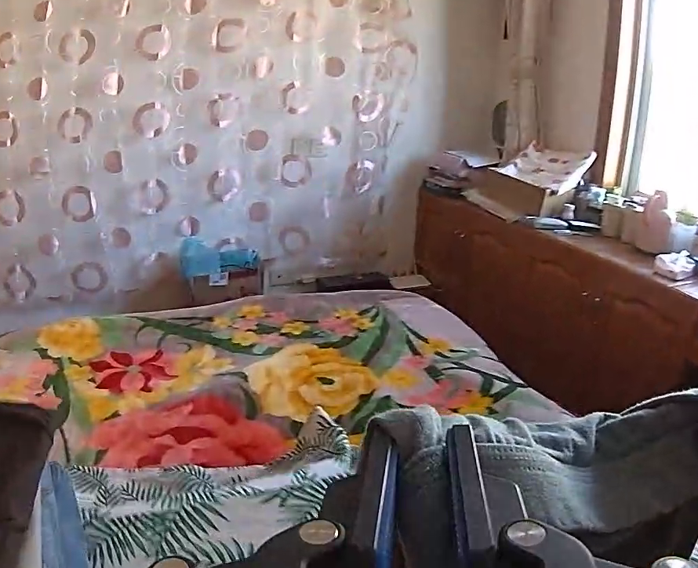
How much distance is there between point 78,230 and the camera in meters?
1.686

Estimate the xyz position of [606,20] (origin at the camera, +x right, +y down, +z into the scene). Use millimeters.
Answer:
(986, -1101, 1550)

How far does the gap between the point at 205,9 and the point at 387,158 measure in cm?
102.0

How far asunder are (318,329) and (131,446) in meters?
0.606

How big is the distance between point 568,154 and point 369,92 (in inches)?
34.31

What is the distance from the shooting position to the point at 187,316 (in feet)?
4.221

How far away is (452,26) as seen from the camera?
1968 mm

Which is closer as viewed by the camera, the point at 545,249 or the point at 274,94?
the point at 545,249

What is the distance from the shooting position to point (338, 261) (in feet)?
7.041

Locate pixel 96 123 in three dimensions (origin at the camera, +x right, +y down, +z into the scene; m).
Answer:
(-0.973, -0.611, 1.588)

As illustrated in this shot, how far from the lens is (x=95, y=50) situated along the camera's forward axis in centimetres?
148.6

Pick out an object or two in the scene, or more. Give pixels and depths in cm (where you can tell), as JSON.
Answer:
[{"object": "bed", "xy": [279, 376], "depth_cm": 104.4}, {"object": "long wooden cabinet", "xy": [577, 306], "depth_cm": 146.4}, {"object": "circle-patterned curtain", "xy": [154, 125], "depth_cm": 168.8}, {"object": "pants", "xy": [561, 463]}]

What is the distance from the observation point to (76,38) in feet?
4.716

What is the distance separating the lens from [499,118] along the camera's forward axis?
6.891ft

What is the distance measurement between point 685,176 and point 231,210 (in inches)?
70.46

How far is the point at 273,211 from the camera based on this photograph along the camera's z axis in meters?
1.986

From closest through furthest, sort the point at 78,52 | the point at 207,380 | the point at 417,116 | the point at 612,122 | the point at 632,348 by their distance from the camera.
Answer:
1. the point at 207,380
2. the point at 632,348
3. the point at 78,52
4. the point at 612,122
5. the point at 417,116

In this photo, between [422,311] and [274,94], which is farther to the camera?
[274,94]
